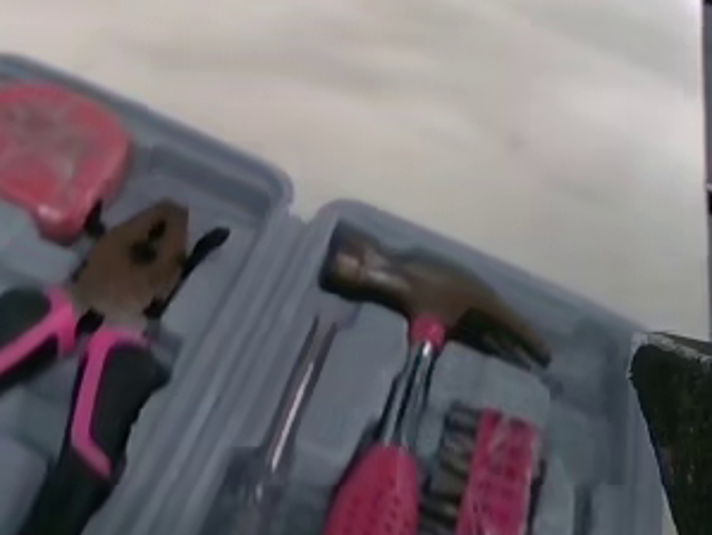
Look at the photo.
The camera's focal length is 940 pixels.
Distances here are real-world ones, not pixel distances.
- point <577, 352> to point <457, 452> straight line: 7.1 cm.
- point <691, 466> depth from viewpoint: 9.6 cm.
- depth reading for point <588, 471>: 27.9 cm.
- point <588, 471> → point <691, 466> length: 19.0 cm.
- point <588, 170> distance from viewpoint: 42.0 cm.
